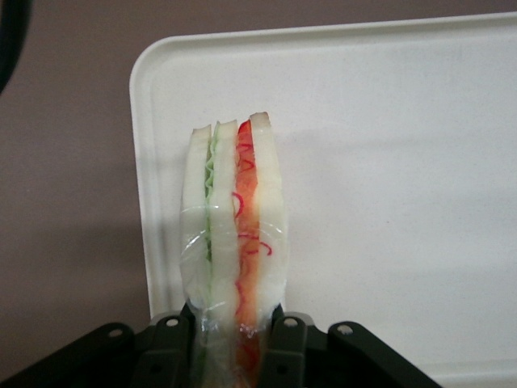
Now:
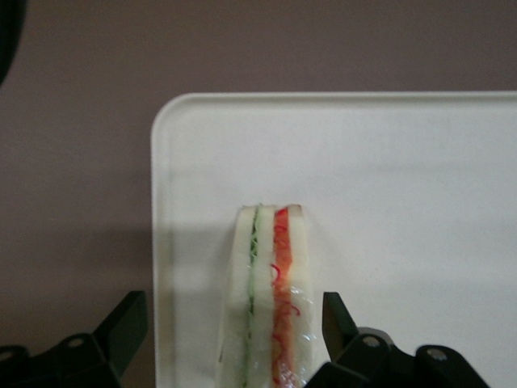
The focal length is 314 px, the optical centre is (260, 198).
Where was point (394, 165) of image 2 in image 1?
[401, 105]
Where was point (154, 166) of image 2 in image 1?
[135, 122]
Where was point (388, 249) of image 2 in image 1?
[399, 199]
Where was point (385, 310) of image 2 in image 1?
[399, 266]
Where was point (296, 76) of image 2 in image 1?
[287, 11]
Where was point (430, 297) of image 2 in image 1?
[447, 249]
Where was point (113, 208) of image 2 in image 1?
[94, 174]
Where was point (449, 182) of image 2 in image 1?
[463, 120]
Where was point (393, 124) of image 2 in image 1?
[398, 59]
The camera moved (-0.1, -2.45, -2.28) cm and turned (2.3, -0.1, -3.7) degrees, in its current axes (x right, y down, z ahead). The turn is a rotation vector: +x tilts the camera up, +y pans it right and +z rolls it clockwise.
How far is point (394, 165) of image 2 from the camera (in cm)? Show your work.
Same point in image 1: (401, 105)
Lens distortion: small
With the camera's turn undone = (401, 105) rotated by (-2.3, 0.1, 3.7) degrees = (405, 128)
Shift in y = 128 − 165 = -37 px
Pixels from centre = 128 − 198 = -70 px
Depth = (focal length × move down − pixels from centre × move ahead) / shift = (314 × (-2.45) − (-70) × (-2.28)) / (-37) = (-769.3 − 159.6) / (-37) = -928.9 / (-37) = 25.1 cm
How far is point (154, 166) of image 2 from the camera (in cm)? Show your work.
Same point in image 1: (135, 122)
Lens distortion: small
With the camera's turn undone = (135, 122) rotated by (-2.3, 0.1, 3.7) degrees = (142, 127)
Shift in y = 127 − 166 = -39 px
Pixels from centre = 127 − 198 = -71 px
Depth = (focal length × move down − pixels from centre × move ahead) / shift = (314 × (-2.45) − (-71) × (-2.28)) / (-39) = (-769.3 − 161.88) / (-39) = -931.18 / (-39) = 23.9 cm
